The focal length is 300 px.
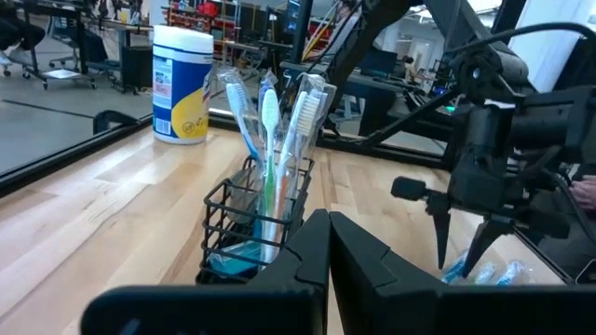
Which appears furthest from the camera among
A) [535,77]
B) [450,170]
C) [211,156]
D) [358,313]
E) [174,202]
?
[535,77]

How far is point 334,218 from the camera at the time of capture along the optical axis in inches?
3.87

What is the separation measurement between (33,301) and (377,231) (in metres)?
0.384

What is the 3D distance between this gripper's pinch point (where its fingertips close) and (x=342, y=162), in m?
0.574

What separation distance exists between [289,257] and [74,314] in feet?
0.864

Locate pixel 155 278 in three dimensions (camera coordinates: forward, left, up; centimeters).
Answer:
(28.5, 13.8, -10.4)

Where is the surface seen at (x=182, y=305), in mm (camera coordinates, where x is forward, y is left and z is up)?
(35, 14, -16)

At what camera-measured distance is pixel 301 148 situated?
260mm

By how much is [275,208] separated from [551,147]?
28.9 cm

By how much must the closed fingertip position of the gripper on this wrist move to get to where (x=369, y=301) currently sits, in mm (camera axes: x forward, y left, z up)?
(-47, -4, -9)

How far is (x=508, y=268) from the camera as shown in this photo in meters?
0.404

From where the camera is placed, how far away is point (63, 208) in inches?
13.79

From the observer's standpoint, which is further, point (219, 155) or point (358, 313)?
point (219, 155)

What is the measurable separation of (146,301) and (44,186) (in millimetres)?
469

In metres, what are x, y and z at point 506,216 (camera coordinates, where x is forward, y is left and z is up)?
(0.329, -0.226, -0.051)

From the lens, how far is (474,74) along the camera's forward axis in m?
0.356

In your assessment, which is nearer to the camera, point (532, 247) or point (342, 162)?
point (532, 247)

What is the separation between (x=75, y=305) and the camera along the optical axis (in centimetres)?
24.6

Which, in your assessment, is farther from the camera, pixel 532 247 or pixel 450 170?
pixel 450 170

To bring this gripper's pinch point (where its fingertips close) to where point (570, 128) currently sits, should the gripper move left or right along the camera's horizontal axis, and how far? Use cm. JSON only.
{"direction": "right", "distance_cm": 25.5}

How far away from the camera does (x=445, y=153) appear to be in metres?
0.762

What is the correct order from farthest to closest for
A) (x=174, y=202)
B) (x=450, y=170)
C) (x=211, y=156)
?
(x=450, y=170)
(x=211, y=156)
(x=174, y=202)

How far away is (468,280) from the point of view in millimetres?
371

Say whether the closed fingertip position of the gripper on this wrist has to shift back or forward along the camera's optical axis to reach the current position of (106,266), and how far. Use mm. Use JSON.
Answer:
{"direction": "forward", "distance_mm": 177}

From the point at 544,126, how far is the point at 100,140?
631 mm

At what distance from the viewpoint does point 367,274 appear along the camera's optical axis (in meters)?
0.063

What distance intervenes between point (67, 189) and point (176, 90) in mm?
251
